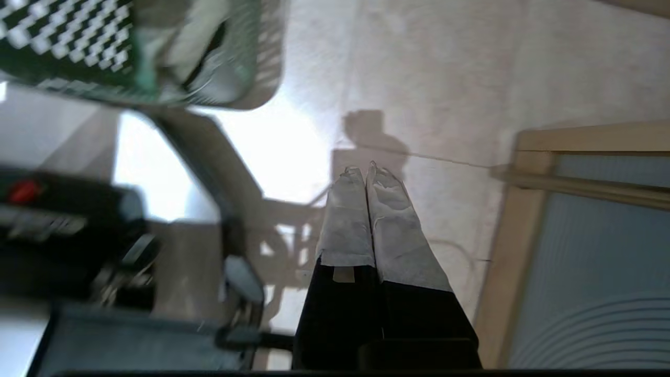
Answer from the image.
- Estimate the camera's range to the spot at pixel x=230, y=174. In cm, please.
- The spot at pixel x=230, y=174 has a depth from the camera of 65.6 cm.
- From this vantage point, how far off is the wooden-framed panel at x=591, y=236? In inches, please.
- The range from the camera to the wooden-framed panel at x=591, y=236 is 20.3 in.
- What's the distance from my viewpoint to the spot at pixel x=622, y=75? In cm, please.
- From the lens, the spot at pixel x=622, y=75 is about 72.0 cm away.
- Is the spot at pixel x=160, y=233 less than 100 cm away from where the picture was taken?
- Yep.
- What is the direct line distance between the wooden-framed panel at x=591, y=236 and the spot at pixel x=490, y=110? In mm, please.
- In the real scene, the wooden-framed panel at x=591, y=236 and the spot at pixel x=490, y=110 are separated by 309 mm, point to point.
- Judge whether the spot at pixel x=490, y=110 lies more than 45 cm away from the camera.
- Yep.
